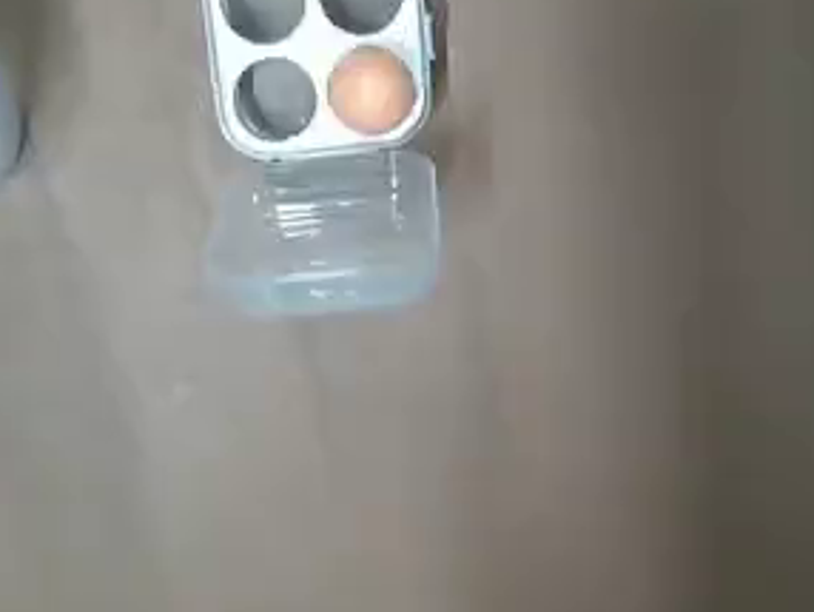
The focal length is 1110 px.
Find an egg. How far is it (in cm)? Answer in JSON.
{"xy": [371, 98], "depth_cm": 52.0}
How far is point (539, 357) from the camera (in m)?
0.605
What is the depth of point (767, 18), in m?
0.552
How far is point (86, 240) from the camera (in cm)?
59.0
